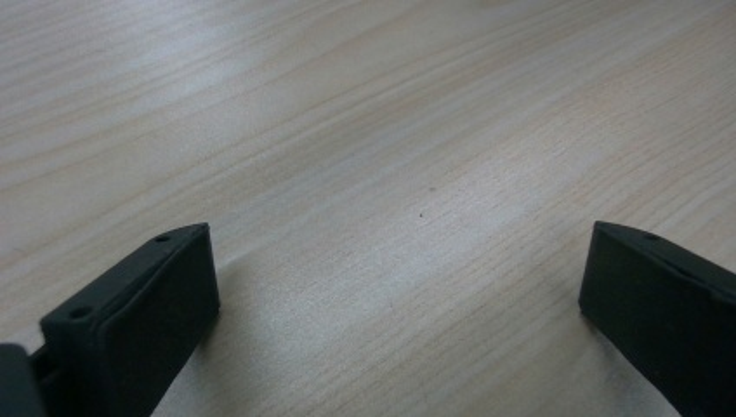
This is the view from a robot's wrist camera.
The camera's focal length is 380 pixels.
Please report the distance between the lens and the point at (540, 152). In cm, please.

14.8 cm

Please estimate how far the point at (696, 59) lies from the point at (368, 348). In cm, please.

19.6 cm

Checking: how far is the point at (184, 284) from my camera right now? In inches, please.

3.1 in

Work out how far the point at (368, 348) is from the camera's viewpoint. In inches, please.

4.6 in

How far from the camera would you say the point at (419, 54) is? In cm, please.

17.1 cm

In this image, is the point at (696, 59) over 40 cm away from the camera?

no

